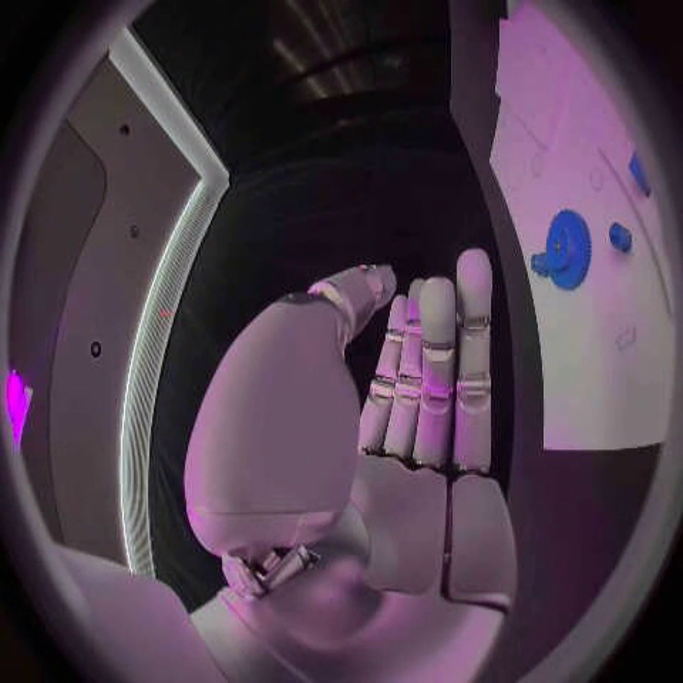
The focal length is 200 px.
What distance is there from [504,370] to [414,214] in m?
0.449

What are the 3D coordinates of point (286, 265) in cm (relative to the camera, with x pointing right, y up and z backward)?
(-22.5, 24.3, -71.6)

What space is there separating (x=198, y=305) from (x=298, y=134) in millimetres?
1068

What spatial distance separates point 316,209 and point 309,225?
6.7 centimetres

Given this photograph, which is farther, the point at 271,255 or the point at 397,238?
the point at 271,255

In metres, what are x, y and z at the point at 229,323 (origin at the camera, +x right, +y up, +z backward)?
(-0.526, 0.071, -0.799)

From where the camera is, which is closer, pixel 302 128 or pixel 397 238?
pixel 397 238

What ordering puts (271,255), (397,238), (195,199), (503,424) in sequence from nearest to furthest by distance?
(503,424)
(397,238)
(271,255)
(195,199)

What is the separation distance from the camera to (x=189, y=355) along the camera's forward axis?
3.044ft

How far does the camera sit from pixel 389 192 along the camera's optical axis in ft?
1.918

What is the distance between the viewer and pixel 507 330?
0.255m

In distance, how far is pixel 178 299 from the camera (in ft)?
3.781

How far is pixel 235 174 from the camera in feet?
4.051

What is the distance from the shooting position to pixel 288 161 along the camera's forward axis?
0.926 meters

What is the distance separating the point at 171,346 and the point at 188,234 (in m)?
0.690

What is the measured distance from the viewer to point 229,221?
1.036m

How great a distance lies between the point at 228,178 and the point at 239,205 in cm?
48.2

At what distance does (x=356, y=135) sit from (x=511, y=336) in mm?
967

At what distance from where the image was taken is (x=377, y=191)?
1.997 feet

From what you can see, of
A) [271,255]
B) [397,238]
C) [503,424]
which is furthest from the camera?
[271,255]

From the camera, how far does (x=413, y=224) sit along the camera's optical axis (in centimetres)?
52.5

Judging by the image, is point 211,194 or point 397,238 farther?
point 211,194

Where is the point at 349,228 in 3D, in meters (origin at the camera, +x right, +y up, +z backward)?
(0.017, 0.317, -0.626)
